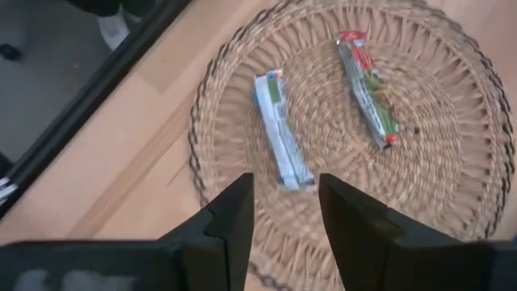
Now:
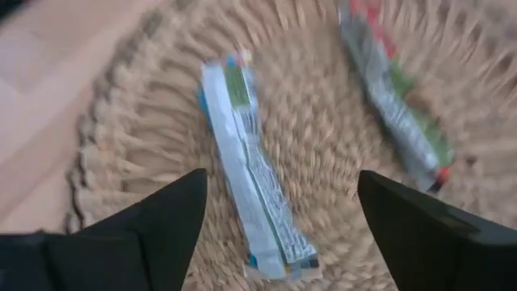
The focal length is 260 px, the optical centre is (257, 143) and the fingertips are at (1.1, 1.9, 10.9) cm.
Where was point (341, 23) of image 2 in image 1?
[338, 46]
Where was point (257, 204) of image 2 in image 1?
[284, 153]
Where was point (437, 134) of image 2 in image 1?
[387, 116]
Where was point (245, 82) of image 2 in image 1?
[279, 88]
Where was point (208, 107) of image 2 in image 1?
[258, 101]
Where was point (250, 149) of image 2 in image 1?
[281, 125]
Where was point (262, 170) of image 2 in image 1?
[287, 136]
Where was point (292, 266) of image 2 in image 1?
[301, 184]
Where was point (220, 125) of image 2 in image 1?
[265, 112]
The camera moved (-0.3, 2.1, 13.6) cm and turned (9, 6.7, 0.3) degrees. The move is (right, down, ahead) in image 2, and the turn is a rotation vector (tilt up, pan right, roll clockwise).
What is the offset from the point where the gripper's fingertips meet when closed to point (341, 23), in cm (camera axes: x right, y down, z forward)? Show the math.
Same point in image 1: (338, 46)
Lens distortion: small
Without the rotation = (338, 46) rotated by (-9, -6.7, -0.3) degrees = (303, 92)
Disparity in y = 92 - 23 = 69 px
Pixels from centre = 92 - 143 = -51 px
Depth = (focal length * move down - pixels from centre * move ahead) / disparity = (260 * 2.1 - (-51) * 13.6) / 69 = (546 - (-693.6)) / 69 = 1239.6 / 69 = 18.0 cm
Right of the camera = (x - centre x) * depth / focal length = (341 - 257) * 18.0 / 260 = 5.8 cm
Down from the camera = (y - centre y) * depth / focal length = (23 - 143) * 18.0 / 260 = -8.3 cm
From the fingertips = (right, down, depth) - fingertips = (5.8, -8.3, 18.0) - (1.1, 1.9, 10.9) = (4.7, -10.2, 7.1) cm
Between the fingers? no
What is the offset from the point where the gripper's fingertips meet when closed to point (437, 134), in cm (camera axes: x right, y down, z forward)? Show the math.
Same point in image 1: (387, 116)
Lens distortion: small
Without the rotation = (387, 116) rotated by (-9, -6.7, -0.3) degrees = (350, 157)
Disparity in x = 350 - 437 = -87 px
Pixels from centre = 350 - 257 = 93 px
Depth = (focal length * move right - pixels from centre * move ahead) / disparity = (260 * (-0.3) - 93 * 13.6) / (-87) = (-78 - 1264.8) / (-87) = -1342.8 / (-87) = 15.4 cm
Right of the camera = (x - centre x) * depth / focal length = (437 - 257) * 15.4 / 260 = 10.7 cm
Down from the camera = (y - centre y) * depth / focal length = (134 - 143) * 15.4 / 260 = -0.5 cm
From the fingertips = (right, down, depth) - fingertips = (10.7, -0.5, 15.4) - (1.1, 1.9, 10.9) = (9.6, -2.4, 4.5) cm
Between the fingers? no
